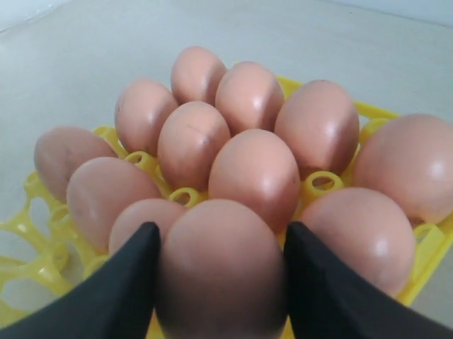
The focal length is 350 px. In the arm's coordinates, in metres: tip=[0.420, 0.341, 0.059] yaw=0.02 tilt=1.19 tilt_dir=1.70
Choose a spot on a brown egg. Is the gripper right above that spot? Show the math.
Brown egg: pixel (221, 268)
Going straight down, the gripper lands at: (224, 247)
Error right in the picture ≈ 0.005 m
Error up in the picture ≈ -0.020 m
Picture right, in the arm's axes = (cos(yaw), sin(yaw)) = (cos(0.02), sin(0.02)) = (1.000, 0.020)
Picture up, in the arm's axes = (-sin(yaw), cos(yaw)) = (-0.020, 1.000)
Move = error right · picture right + error up · picture up = 0.005 · (1.000, 0.020) + (-0.020) · (-0.020, 1.000) = (0.005, -0.020) m
New position = tip + move = (0.420, 0.341) + (0.005, -0.020) = (0.425, 0.321) m
Length of the move = √(0.005² + (-0.020)²) = 0.021 m
Lined up (within 0.02 m)? 0.021 ≥ 0.02, so no
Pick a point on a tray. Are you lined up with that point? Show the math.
Tray: pixel (322, 185)
Going straight down, the gripper lands at: (224, 247)
Error right in the picture ≈ 0.041 m
Error up in the picture ≈ 0.047 m
Picture right, in the arm's axes = (cos(yaw), sin(yaw)) = (cos(0.02), sin(0.02)) = (1.000, 0.020)
Picture up, in the arm's axes = (-sin(yaw), cos(yaw)) = (-0.020, 1.000)
Move = error right · picture right + error up · picture up = 0.041 · (1.000, 0.020) + 0.047 · (-0.020, 1.000) = (0.040, 0.048) m
New position = tip + move = (0.420, 0.341) + (0.040, 0.048) = (0.460, 0.389) m
Length of the move = √(0.040² + 0.048²) = 0.062 m
Lined up (within 0.02 m)? 0.062 ≥ 0.02, so no
